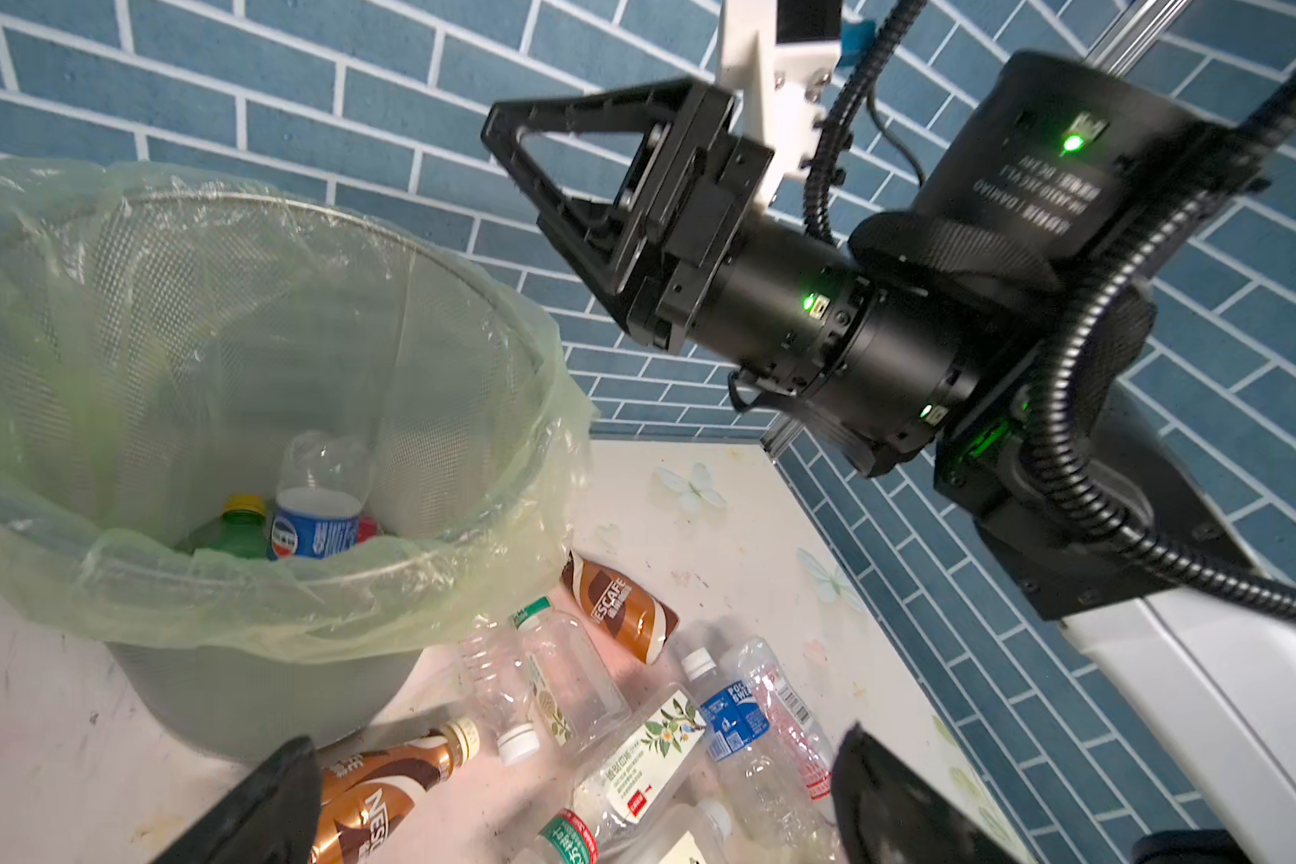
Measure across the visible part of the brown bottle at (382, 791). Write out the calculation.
Actual size ≈ 5.3 cm
Opposite edges: (349, 757), (405, 815)
Size in pixels = sqrt((405 - 349)^2 + (815 - 757)^2) = 81 px
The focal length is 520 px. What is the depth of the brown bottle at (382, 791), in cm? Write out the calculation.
Depth = focal length * actual size / size in pixels = 520 * 5.3 / 81 = 34.0 cm
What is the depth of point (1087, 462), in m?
0.16
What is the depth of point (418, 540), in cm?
20.3
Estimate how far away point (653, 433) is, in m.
0.85
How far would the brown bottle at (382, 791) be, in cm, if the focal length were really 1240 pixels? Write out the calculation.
Depth = focal length * actual size / size in pixels = 1240 * 5.3 / 81 = 81.1 cm
